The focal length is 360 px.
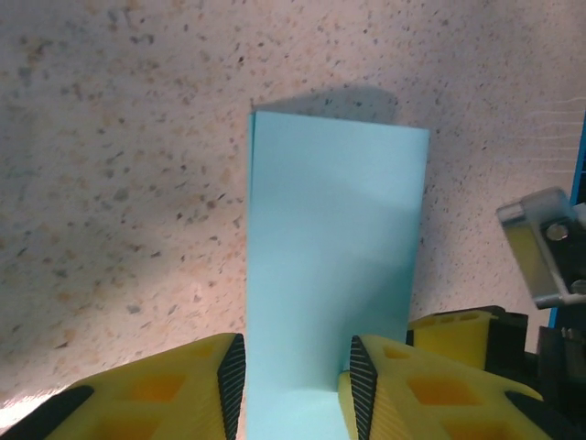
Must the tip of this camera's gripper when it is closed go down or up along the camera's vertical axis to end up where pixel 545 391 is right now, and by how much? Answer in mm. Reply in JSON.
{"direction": "down", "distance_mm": 26}

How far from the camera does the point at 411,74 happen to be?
0.622 ft

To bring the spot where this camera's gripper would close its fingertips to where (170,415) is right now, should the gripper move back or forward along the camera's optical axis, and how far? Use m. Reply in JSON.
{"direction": "back", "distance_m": 0.037}

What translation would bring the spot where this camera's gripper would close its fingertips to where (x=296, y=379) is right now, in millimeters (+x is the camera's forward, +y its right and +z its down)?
(67, 0, 38)

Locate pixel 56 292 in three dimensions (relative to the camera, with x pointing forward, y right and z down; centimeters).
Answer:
(9.5, -6.4, 2.0)

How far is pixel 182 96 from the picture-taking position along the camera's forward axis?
0.361ft

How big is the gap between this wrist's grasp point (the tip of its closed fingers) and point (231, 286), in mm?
47

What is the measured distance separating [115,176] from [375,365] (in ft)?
0.28

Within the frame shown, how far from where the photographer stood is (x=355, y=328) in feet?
0.57

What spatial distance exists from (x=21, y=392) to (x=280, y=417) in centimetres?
10.2

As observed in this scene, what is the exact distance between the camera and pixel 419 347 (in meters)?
0.20

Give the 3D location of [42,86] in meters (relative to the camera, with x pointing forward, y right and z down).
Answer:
(0.087, -0.062, -0.033)

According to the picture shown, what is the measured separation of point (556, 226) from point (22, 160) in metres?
0.16

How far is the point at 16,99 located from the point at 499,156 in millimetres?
312

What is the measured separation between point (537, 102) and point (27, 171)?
1.313 feet

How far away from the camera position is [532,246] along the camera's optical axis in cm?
12.6

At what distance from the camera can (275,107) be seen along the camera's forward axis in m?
0.13

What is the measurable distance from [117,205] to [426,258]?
190 millimetres

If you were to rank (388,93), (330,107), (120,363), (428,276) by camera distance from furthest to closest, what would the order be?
(428,276) > (388,93) > (330,107) > (120,363)

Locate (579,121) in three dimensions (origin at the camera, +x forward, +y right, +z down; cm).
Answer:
(45.2, 36.6, -12.5)

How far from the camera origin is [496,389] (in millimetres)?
62

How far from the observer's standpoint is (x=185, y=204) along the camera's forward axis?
0.12 metres

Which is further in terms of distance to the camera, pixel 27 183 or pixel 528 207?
pixel 528 207

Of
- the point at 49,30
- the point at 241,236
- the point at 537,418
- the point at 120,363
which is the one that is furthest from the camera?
the point at 241,236

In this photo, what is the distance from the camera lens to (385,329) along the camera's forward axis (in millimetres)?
183

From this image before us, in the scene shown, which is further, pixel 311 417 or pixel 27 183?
pixel 311 417

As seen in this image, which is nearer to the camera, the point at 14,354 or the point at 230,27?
the point at 14,354
